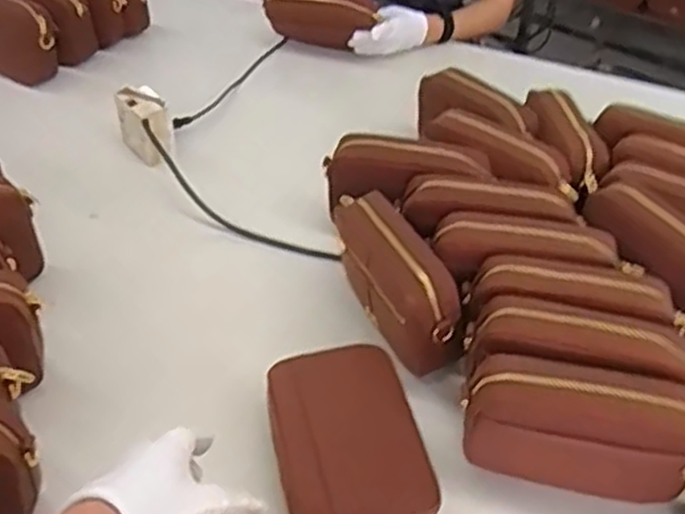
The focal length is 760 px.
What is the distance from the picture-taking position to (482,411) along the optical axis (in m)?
0.647

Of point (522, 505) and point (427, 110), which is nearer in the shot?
point (522, 505)

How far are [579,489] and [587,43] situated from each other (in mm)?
2267

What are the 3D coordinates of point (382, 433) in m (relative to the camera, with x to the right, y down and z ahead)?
(0.034, 0.153, 0.661)

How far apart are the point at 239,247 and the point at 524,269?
1.218 feet

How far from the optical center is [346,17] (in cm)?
127.4

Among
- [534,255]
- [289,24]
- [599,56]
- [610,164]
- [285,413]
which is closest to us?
[285,413]

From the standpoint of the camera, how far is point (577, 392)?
623 mm

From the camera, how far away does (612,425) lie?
62.6cm

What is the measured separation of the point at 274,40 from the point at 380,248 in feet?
2.384

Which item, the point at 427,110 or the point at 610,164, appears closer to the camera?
the point at 610,164

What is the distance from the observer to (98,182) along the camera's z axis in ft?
3.410

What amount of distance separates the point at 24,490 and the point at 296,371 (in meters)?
0.249

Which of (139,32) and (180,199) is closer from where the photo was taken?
(180,199)

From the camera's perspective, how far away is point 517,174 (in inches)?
34.90

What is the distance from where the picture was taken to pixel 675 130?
958 mm

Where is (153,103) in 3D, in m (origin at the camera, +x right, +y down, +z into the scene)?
(-0.261, -0.211, 1.053)

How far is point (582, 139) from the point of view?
933 mm

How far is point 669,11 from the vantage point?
1.947 meters

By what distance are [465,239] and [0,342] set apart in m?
0.460

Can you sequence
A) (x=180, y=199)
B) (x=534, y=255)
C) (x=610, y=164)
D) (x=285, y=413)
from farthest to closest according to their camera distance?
(x=180, y=199) > (x=610, y=164) > (x=534, y=255) > (x=285, y=413)

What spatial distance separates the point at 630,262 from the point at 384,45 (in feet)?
2.248

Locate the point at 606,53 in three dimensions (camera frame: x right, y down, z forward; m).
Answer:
(0.883, -0.681, 2.561)
